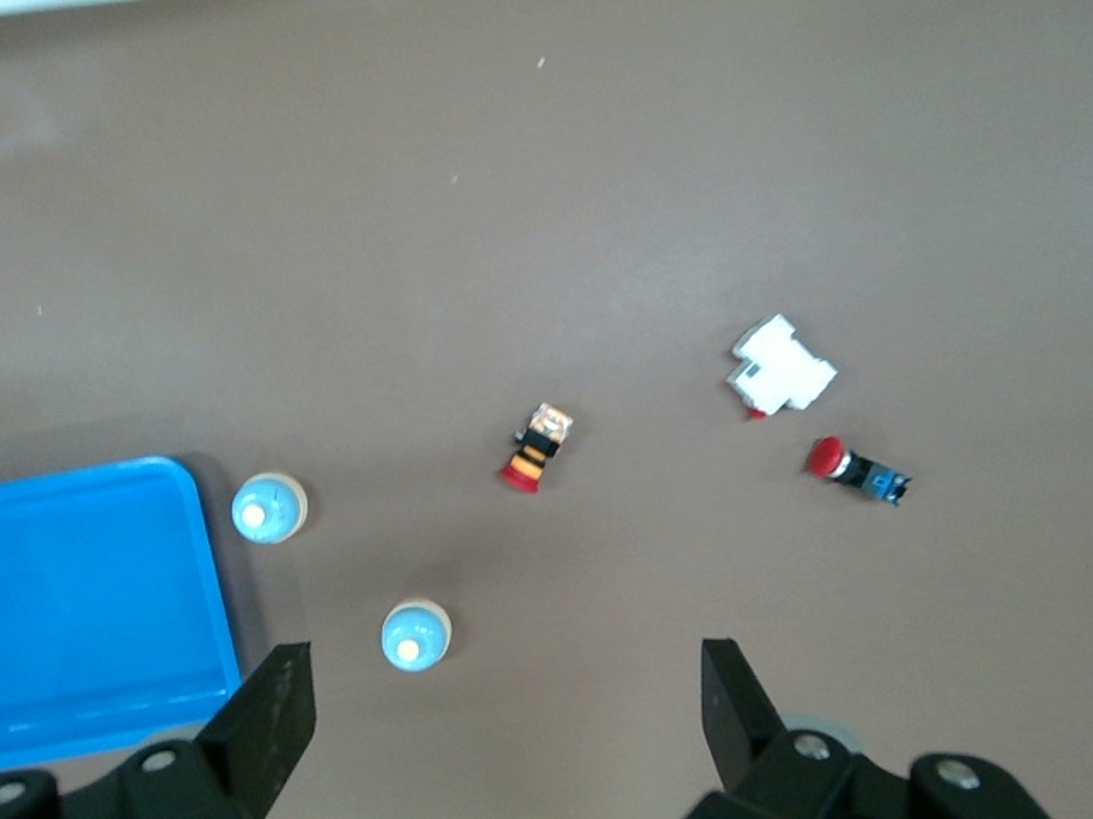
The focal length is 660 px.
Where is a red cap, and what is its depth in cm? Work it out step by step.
Pixel: (829, 453)
Edge pixels: (811, 471), (841, 441)
Apparent span = sqrt((841 - 811)^2 + (471 - 441)^2) = 42 px
Actual span: about 3.7 cm
Distance = focal length * actual span / apparent span = 660 * 3.7 / 42 = 58.1 cm
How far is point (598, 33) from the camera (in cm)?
58.2
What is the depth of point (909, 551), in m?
0.61
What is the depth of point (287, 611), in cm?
63.1
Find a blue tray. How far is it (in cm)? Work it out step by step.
Pixel: (115, 638)
Edge pixels: (75, 472), (124, 746)
Apparent span = sqrt((124 - 75)^2 + (746 - 472)^2) = 278 px
Actual span: about 26.2 cm
Distance = focal length * actual span / apparent span = 660 * 26.2 / 278 = 62.2 cm
